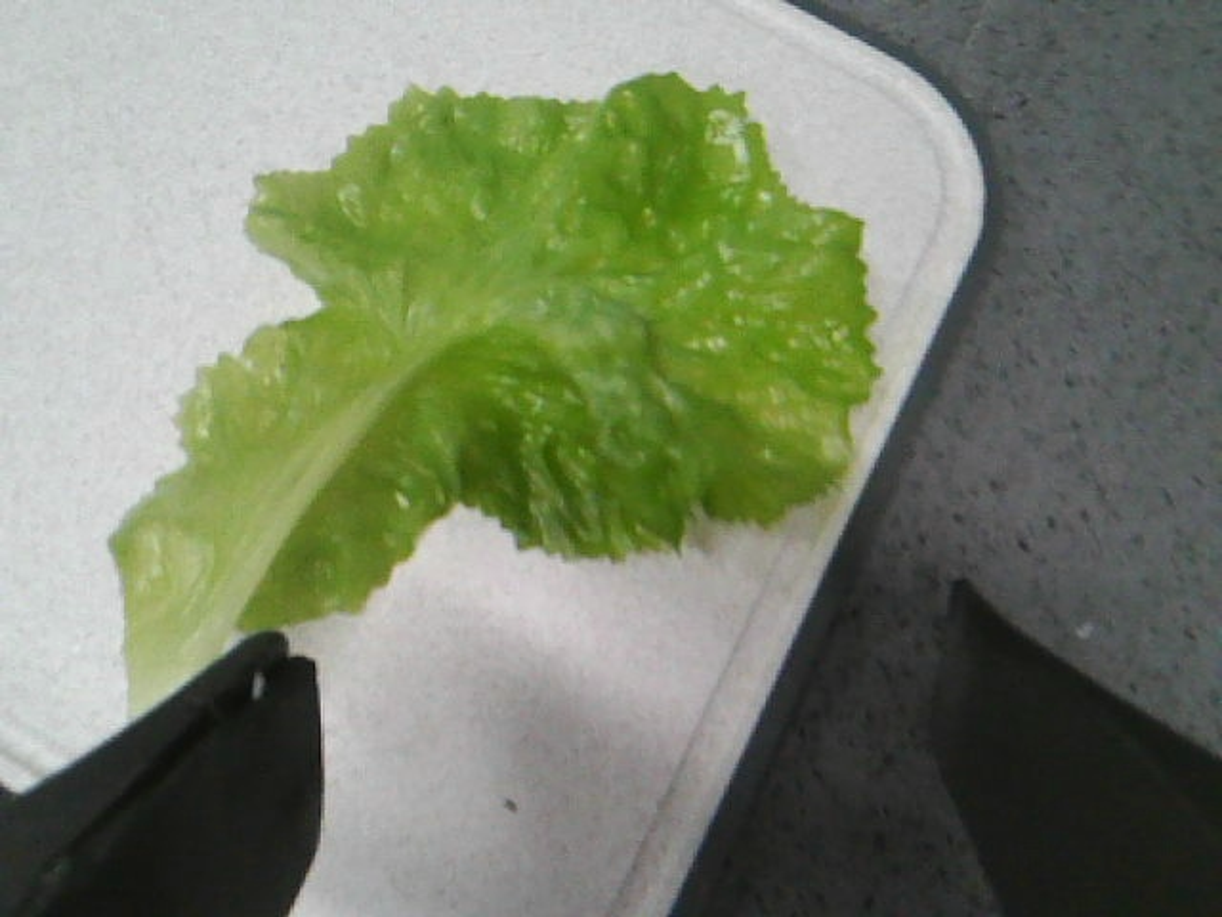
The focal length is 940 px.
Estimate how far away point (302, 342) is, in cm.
18.6
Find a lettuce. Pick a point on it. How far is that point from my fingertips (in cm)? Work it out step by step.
Where the fingertips would meet: pixel (629, 694), depth ≈ 11.7 cm
Lettuce: pixel (587, 333), depth ≈ 18.0 cm
Forward = object depth − fingertip depth = 18.0 − 11.7 = 6.3 cm
Right of the fingertips ≈ -0.6 cm
Down from the fingertips ≈ -5.2 cm
Distance = √(forward² + right² + down²) = √(6.3² + (-0.6)² + (-5.2)²) = 8.2 cm
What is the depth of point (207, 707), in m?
0.09
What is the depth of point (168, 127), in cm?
21.3
